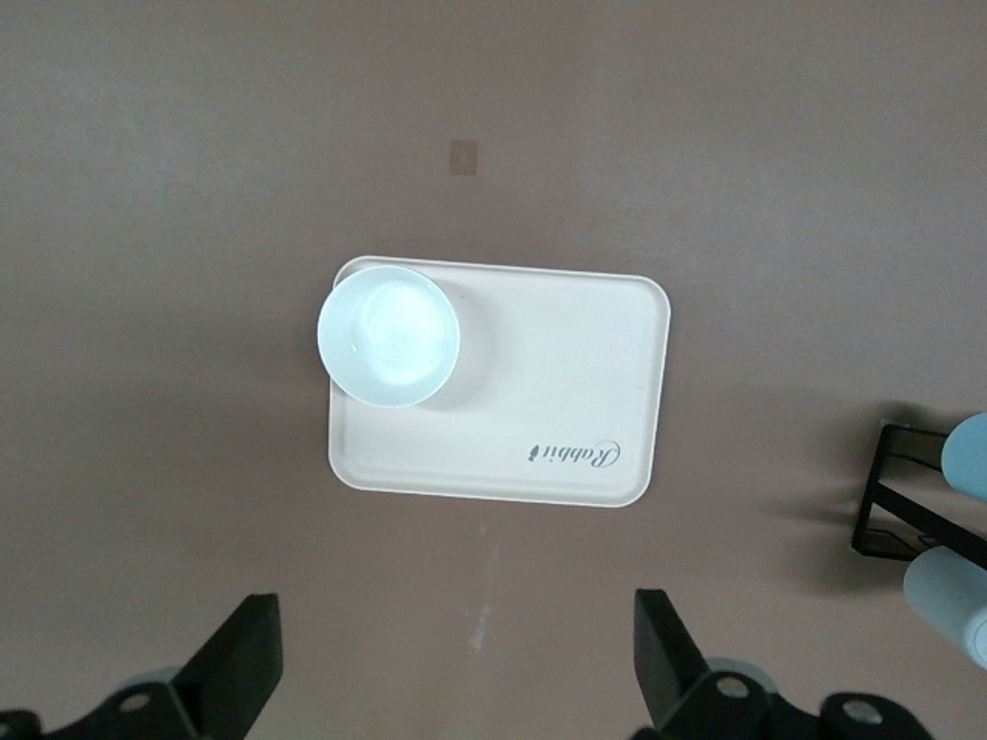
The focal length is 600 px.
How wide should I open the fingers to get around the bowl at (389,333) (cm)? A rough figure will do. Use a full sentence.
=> From the image, the width of the bowl at (389,333) is estimated at 12 centimeters.
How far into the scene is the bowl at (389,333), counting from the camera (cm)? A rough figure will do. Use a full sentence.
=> As far as I can tell, the bowl at (389,333) is 54 centimeters from the camera.
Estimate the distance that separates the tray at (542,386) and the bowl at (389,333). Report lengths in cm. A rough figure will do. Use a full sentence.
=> The 3D distance between the tray at (542,386) and the bowl at (389,333) comes to 15 centimeters.
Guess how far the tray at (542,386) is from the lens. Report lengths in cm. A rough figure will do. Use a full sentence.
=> In this image, the depth of the tray at (542,386) is roughly 56 centimeters.
